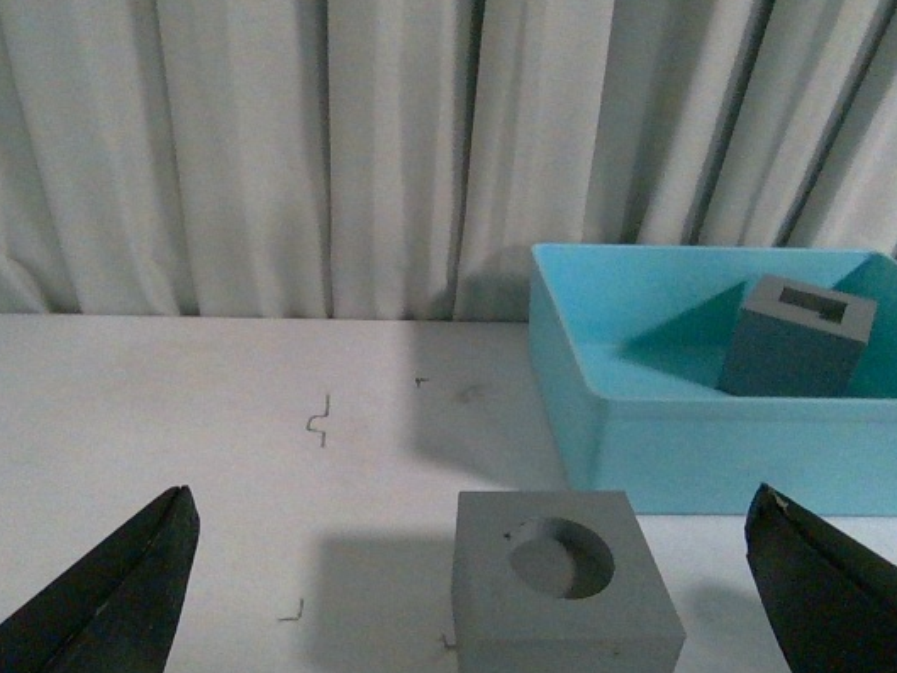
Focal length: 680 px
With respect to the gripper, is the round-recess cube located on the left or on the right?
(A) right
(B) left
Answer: (A) right
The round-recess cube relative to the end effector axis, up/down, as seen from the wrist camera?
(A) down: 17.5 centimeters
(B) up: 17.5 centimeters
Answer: (A) down: 17.5 centimeters
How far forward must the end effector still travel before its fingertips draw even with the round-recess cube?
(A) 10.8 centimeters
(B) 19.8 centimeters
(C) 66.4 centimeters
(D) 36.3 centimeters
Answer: (A) 10.8 centimeters
